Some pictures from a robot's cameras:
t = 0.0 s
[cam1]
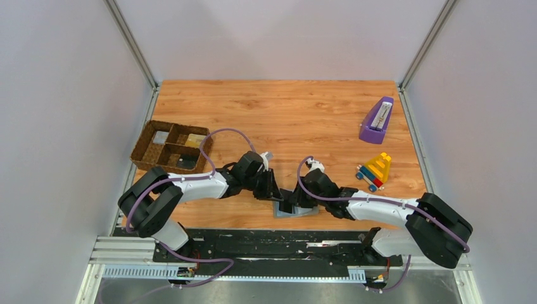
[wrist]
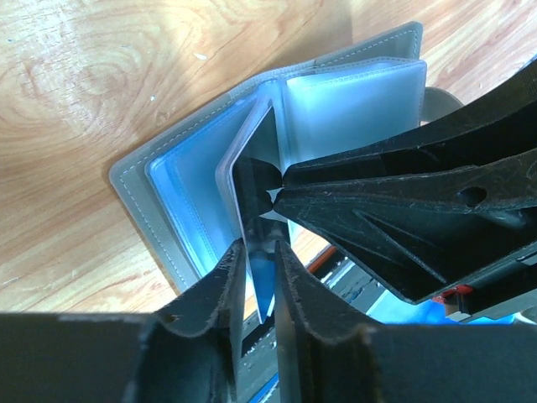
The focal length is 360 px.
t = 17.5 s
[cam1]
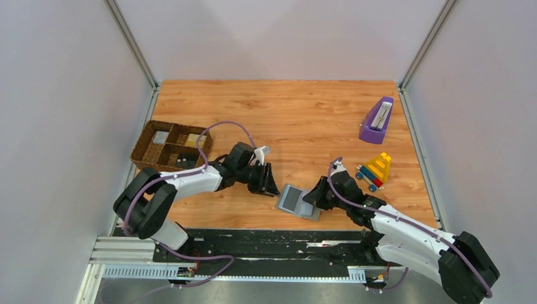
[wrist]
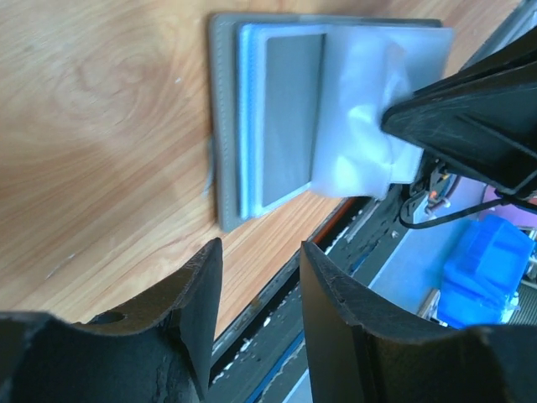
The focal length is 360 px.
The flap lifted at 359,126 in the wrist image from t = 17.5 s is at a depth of 196 millimetres.
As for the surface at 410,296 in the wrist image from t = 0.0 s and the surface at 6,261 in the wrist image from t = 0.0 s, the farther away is the surface at 410,296 in the wrist image from t = 0.0 s.
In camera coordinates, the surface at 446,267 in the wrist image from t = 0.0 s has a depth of 151 millimetres.
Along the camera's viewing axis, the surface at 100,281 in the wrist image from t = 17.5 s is 154 millimetres out.
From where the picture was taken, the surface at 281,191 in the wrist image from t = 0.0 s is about 164 millimetres away.
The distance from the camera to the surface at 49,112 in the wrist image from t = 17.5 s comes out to 118 millimetres.
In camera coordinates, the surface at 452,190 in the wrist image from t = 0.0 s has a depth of 128 millimetres.
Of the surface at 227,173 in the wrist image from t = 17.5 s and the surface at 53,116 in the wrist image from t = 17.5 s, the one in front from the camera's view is the surface at 53,116 in the wrist image from t = 17.5 s.
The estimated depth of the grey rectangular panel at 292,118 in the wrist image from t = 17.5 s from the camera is 192 millimetres.
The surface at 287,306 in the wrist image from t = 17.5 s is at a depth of 288 millimetres.
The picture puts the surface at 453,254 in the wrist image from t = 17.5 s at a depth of 686 millimetres.
